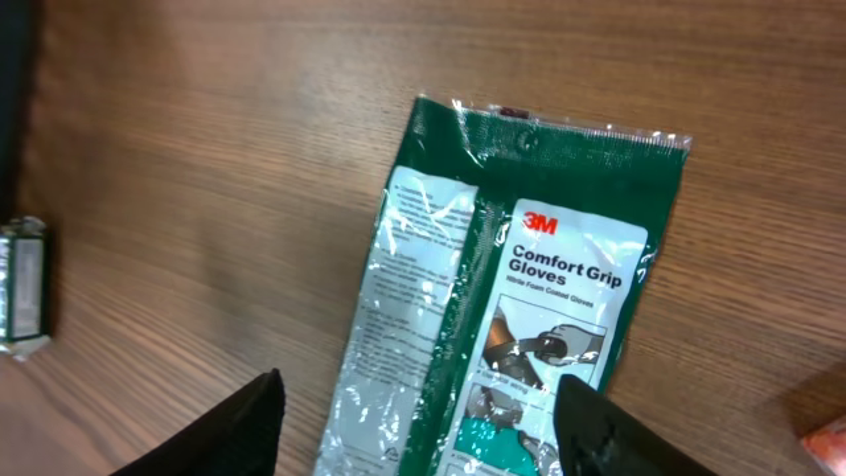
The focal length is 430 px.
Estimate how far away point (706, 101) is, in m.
0.19
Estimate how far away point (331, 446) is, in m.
0.25
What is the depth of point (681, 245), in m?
0.19
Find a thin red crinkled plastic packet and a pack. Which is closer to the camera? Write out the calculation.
Thin red crinkled plastic packet: at (824, 443), depth ≈ 16.4 cm
Pack: at (526, 197), depth ≈ 21.2 cm
Comparison: 16.4 < 21.2
Answer: thin red crinkled plastic packet
